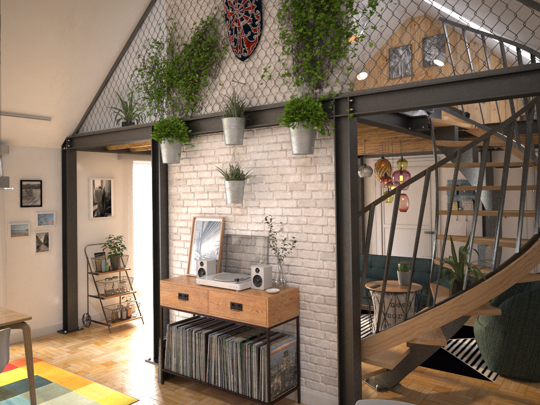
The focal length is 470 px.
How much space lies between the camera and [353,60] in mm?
8358

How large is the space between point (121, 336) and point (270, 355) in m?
2.89

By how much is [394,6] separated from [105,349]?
6.59m

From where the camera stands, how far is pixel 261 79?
4.18m

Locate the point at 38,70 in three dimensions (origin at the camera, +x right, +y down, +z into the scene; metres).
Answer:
(-2.48, -1.20, 5.02)

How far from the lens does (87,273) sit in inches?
246

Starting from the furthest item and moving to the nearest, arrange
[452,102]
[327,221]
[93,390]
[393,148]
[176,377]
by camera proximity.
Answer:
[393,148] → [176,377] → [93,390] → [327,221] → [452,102]

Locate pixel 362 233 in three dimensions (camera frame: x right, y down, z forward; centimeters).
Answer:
(170, 95, 864)

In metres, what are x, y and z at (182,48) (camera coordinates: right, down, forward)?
(-0.87, -1.35, 4.68)

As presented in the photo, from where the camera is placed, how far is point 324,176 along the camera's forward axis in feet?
12.5

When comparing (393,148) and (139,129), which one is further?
(393,148)

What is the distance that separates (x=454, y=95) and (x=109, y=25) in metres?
3.70

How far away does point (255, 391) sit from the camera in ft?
12.0

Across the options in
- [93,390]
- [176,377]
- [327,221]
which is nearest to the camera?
[327,221]

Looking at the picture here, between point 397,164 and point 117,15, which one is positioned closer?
point 117,15

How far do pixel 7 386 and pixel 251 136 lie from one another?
320 centimetres

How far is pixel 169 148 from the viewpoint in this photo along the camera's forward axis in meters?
4.58

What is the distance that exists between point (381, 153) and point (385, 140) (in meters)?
2.26

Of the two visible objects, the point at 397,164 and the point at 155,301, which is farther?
the point at 397,164

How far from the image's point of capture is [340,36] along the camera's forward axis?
11.9 feet

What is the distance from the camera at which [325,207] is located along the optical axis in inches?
150

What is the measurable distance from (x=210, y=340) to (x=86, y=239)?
3182 millimetres

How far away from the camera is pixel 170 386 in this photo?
4287 millimetres
